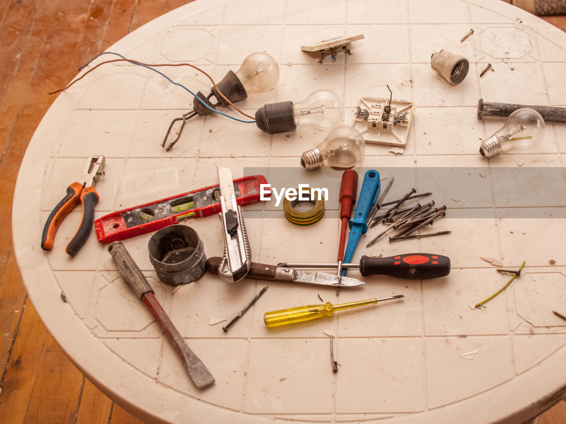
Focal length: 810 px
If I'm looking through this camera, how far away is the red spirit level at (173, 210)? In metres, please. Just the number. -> 1.037
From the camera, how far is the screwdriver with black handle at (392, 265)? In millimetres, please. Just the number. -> 961
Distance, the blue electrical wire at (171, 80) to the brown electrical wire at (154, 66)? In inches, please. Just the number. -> 1.7
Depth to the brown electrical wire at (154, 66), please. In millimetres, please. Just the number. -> 1197
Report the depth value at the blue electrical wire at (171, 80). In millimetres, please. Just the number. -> 1177
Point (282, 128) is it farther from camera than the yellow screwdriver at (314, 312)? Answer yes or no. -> Yes.
